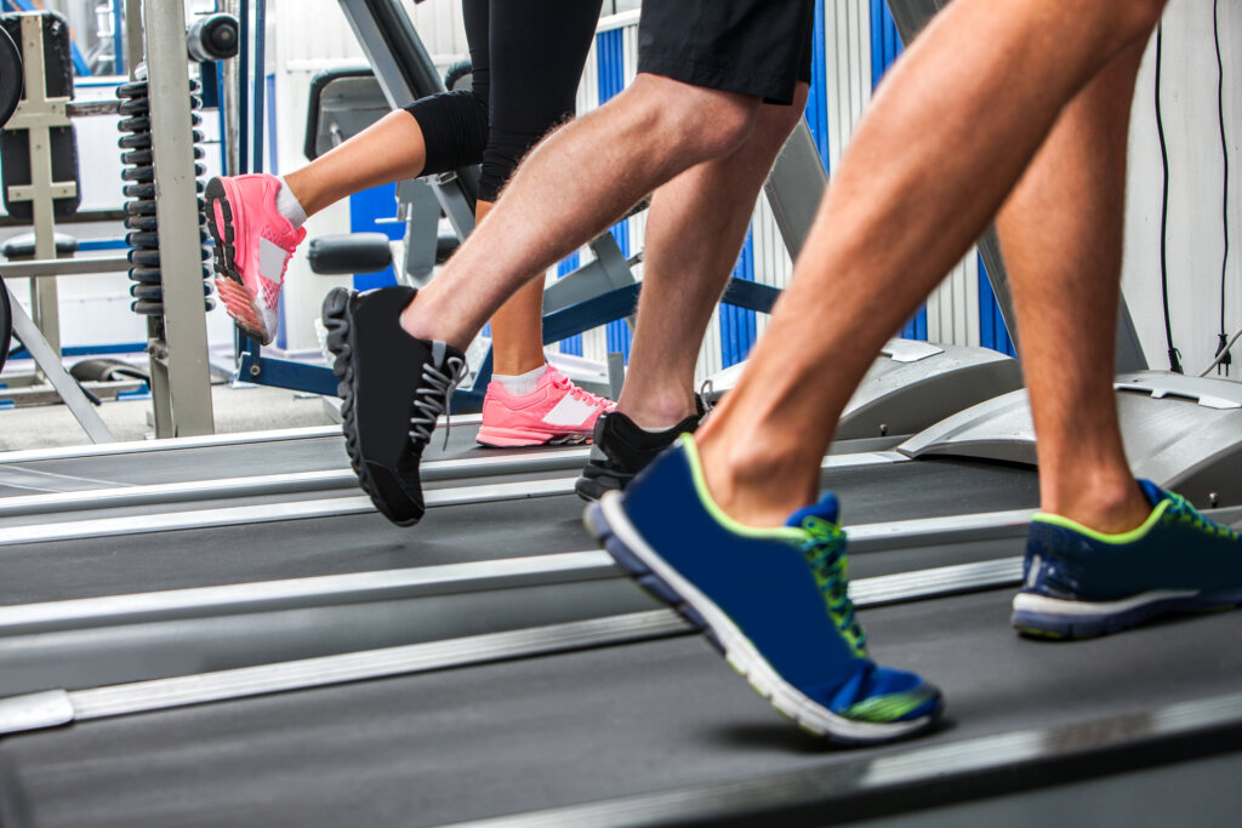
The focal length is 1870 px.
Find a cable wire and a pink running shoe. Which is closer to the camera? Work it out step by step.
Cable wire: pixel (1164, 209), depth ≈ 279.3 cm
Pink running shoe: pixel (250, 249), depth ≈ 249.1 cm
Comparison: 249.1 < 279.3
Closer to the camera: pink running shoe
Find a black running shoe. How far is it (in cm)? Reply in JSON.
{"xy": [388, 394], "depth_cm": 176.2}
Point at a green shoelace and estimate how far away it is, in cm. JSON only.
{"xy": [833, 577], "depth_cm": 139.8}
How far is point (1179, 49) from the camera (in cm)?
276.3
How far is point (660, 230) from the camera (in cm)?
204.1
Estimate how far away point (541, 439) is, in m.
2.601
